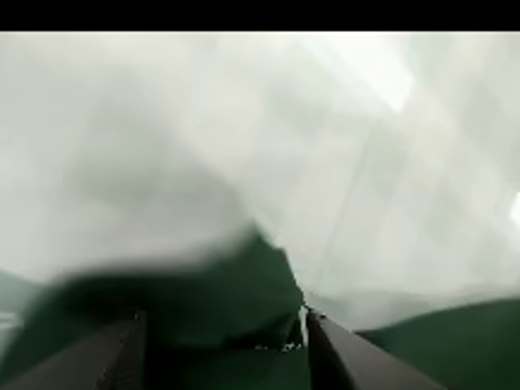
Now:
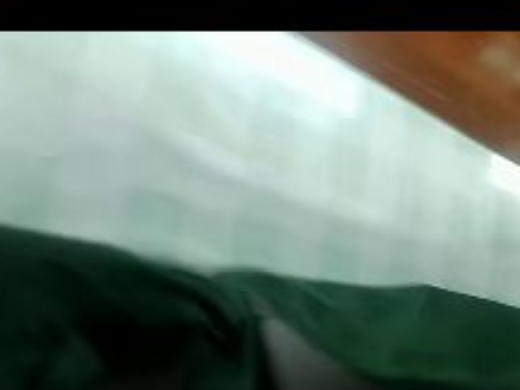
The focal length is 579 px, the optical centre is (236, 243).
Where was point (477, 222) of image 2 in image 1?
out of view
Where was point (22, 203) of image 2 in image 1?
out of view
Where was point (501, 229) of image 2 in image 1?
out of view
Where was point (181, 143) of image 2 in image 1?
out of view
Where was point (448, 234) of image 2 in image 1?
out of view
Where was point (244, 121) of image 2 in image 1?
out of view
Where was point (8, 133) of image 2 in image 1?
out of view
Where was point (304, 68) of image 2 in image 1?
out of view
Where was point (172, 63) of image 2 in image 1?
out of view
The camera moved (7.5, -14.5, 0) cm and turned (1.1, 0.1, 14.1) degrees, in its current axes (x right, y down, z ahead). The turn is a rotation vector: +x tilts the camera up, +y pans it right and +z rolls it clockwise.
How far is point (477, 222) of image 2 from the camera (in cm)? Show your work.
Same point in image 1: out of view, so can't triangulate
Depth by eye ~ 54.9 cm
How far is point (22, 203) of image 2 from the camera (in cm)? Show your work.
Same point in image 1: out of view, so can't triangulate
Depth by eye ~ 28.7 cm
